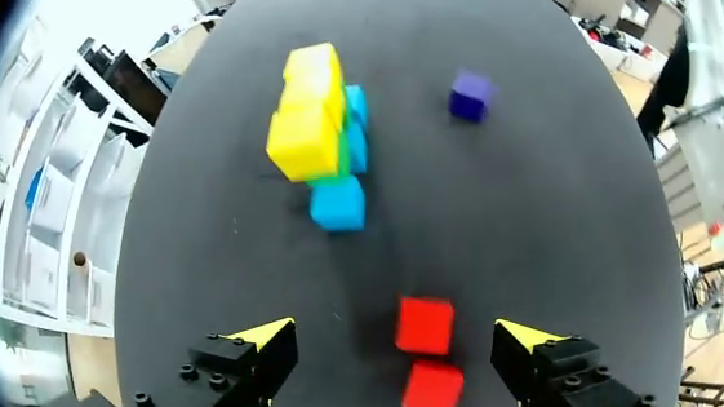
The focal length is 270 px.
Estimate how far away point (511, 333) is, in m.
0.089
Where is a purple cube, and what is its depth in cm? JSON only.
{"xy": [474, 89], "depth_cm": 20.4}
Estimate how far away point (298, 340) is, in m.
0.183
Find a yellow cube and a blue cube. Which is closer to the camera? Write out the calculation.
Yellow cube: pixel (301, 144), depth ≈ 12.7 cm
Blue cube: pixel (356, 140), depth ≈ 20.2 cm
Compare the depths: 12.7 < 20.2
Closer: yellow cube
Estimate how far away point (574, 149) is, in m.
0.214
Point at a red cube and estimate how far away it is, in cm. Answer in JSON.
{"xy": [436, 383], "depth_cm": 14.1}
